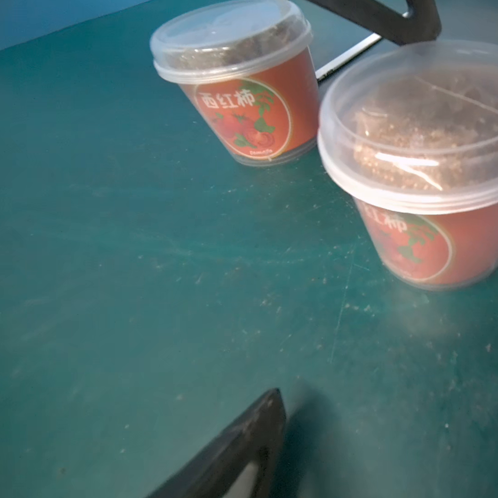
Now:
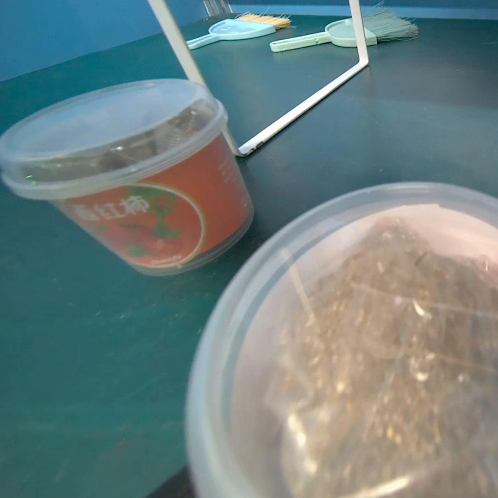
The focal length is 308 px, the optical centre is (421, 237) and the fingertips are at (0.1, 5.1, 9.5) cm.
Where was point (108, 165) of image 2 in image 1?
[228, 61]
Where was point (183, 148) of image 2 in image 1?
[281, 53]
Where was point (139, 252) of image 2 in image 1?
[242, 142]
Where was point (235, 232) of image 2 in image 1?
[312, 139]
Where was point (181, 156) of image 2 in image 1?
[279, 59]
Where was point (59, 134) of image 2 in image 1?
[192, 33]
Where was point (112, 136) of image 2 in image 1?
[230, 37]
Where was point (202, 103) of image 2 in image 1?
[295, 18]
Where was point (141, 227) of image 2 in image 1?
[247, 119]
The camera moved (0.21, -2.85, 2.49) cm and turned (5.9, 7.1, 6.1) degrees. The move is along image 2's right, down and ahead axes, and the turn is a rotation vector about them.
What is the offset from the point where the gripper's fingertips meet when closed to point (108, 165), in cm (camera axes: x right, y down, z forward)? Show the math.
In image 1: (228, 61)
Lens distortion: small
Corrected for the turn = (228, 61) rotated by (-5.9, -7.1, -6.1) degrees = (165, 111)
Disparity in x = 165 − 108 = 57 px
Pixels from centre = 165 − 421 = -256 px
Depth = (focal length × move right − pixels from centre × move ahead) ÷ disparity = (308 × 0.21 − (-256) × 2.49) ÷ 57 = (64.68 − (-637.44)) ÷ 57 = 702.12 ÷ 57 = 12.3 cm
Right of the camera ≈ -12.5 cm
Down from the camera ≈ -2.7 cm
From the fingertips = (right, down, depth) − fingertips = (-12.5, -2.7, 12.3) − (0.1, 5.1, 9.5) = (-12.6, -7.8, 2.8) cm
Between the fingers? no
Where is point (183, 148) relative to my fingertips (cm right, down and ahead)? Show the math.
In image 1: (281, 53)
Lens distortion: small, but non-square pixels can throw off triangulation
Depth ≈ 13.1 cm
Right of the camera ≈ -10.1 cm
Down from the camera ≈ -3.5 cm
From the fingertips = (right, down, depth) − fingertips = (-10.1, -3.5, 13.1) − (0.1, 5.1, 9.5) = (-10.2, -8.6, 3.6) cm
Between the fingers? no
